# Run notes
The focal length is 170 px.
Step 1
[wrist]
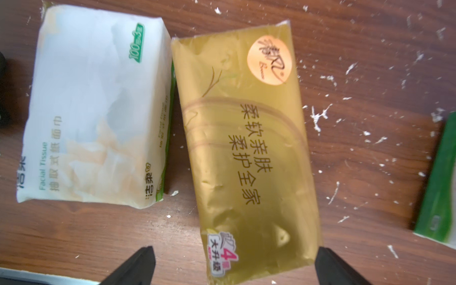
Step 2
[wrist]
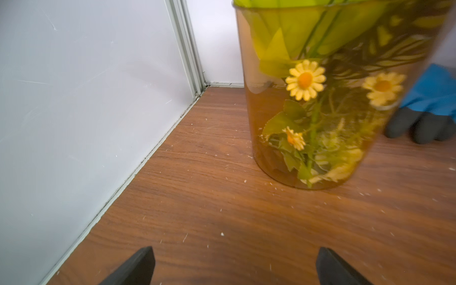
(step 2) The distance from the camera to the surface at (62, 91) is 22.5 cm.
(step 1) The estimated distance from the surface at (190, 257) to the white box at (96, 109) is 14.9 cm.
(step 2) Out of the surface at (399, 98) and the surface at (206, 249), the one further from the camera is the surface at (206, 249).
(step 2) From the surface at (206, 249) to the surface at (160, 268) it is 4.9 cm.
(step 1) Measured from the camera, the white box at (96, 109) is 11.8 cm away.
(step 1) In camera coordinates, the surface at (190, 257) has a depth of 16.8 cm.
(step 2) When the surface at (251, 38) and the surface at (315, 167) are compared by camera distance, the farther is the surface at (315, 167).
